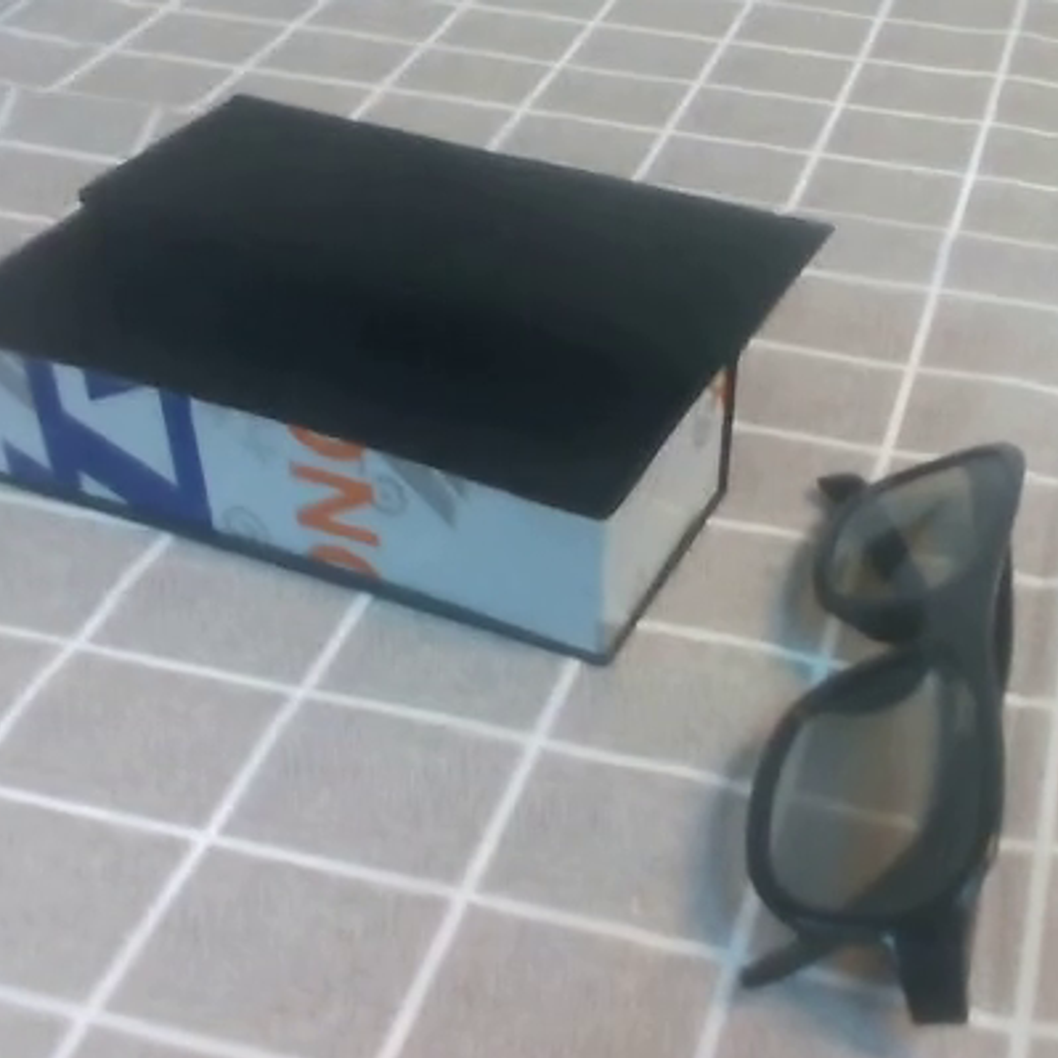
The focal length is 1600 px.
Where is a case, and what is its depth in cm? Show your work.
Location: (383, 295)
Opposite edges: (36, 237), (730, 451)
Size in pixels = √((730 − 36)² + (451 − 237)²) = 726 px
Physical size ≈ 17.0 cm
Depth = focal length × physical size / size in pixels = 1600 × 17.0 / 726 = 37.5 cm
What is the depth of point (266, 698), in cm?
31.9
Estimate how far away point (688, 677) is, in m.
0.329
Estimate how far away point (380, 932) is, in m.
0.278
